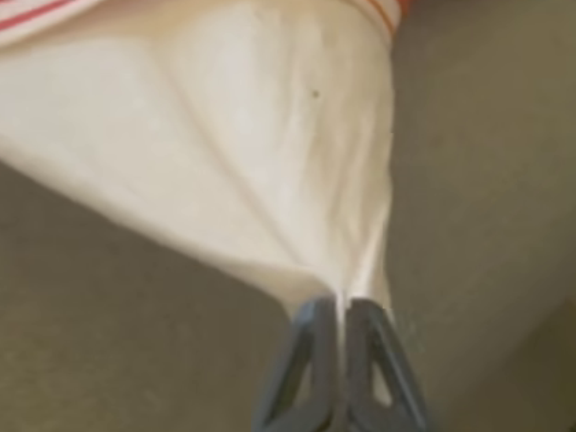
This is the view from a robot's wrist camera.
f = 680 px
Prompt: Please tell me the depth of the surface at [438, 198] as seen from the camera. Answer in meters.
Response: 0.227

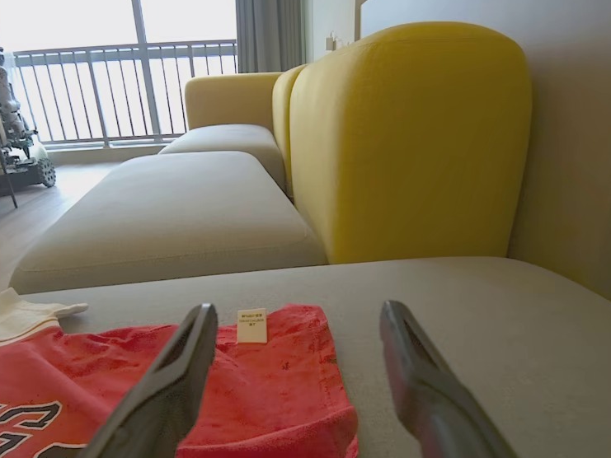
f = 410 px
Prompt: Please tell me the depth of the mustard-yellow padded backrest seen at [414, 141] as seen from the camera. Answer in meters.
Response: 0.636

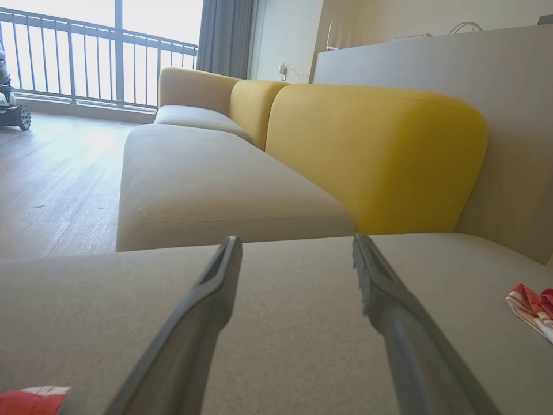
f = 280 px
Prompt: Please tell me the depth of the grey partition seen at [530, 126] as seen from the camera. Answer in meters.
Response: 0.642

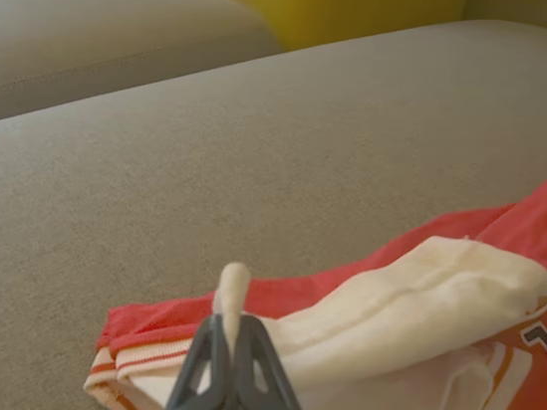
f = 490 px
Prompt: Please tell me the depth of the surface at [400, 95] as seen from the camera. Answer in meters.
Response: 0.440

